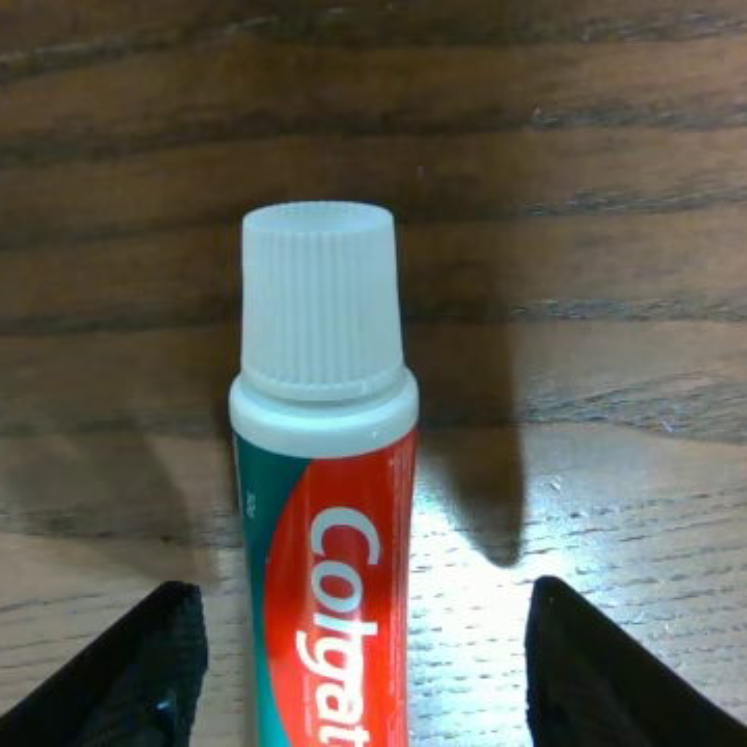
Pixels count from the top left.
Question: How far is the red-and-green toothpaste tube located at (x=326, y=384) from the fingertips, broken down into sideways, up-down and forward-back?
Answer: Left 0.1 centimeters, up 4.0 centimeters, back 0.8 centimeters

